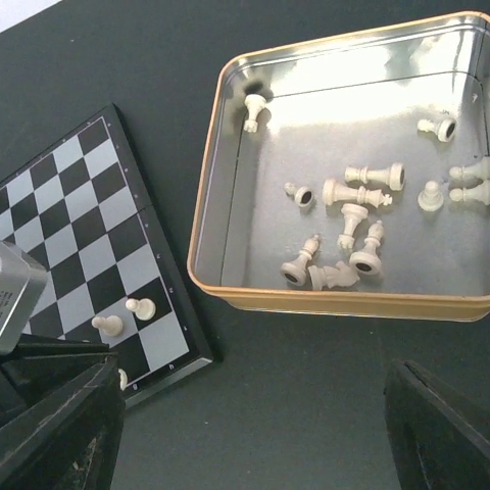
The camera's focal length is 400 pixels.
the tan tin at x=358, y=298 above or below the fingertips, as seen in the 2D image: above
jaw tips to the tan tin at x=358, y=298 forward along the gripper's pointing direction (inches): 4.3
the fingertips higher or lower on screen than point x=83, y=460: higher
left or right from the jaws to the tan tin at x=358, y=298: right
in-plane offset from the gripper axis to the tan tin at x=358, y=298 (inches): right: 2.3 and down: 1.8
